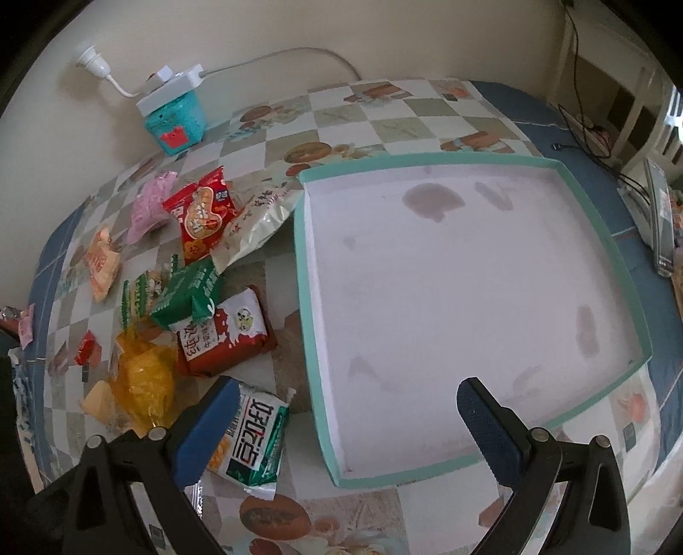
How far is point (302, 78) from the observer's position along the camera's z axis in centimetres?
31.1

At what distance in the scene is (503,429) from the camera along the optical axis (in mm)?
65

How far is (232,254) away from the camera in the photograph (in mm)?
169

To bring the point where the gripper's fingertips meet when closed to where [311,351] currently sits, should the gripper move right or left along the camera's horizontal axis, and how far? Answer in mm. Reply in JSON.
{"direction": "left", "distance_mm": 20}

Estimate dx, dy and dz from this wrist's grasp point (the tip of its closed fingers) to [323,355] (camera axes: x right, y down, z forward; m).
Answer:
(-0.016, -0.001, 0.036)

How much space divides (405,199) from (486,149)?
14.3cm

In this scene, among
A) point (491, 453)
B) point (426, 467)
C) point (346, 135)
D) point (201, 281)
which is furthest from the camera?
point (346, 135)

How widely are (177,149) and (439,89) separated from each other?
43.1 centimetres

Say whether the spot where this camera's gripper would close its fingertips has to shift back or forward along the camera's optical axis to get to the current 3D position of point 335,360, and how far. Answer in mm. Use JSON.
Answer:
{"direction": "forward", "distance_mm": 36}

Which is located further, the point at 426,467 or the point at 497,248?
the point at 497,248

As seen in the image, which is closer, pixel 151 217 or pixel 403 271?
pixel 403 271

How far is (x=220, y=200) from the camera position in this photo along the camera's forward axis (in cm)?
20.7

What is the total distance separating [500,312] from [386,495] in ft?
0.484

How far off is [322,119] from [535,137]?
30.7 centimetres

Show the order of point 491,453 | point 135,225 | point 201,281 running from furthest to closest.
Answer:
point 135,225 → point 201,281 → point 491,453

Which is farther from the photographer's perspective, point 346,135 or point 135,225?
point 346,135

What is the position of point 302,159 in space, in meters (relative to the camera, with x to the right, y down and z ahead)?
(-0.047, -0.151, 0.249)

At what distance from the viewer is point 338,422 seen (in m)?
0.150

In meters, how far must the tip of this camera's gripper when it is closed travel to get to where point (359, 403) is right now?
0.037

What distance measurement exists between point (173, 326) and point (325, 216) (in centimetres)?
14.5

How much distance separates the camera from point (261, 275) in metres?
0.199

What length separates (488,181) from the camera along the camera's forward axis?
21.4 centimetres

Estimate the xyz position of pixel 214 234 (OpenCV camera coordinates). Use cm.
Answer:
(-11.3, -5.7, 20.0)

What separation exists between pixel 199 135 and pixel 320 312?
364mm

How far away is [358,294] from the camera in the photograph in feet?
0.596

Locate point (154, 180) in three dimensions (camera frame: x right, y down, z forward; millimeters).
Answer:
(-230, -144, 227)

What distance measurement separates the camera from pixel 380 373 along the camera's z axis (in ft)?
0.525
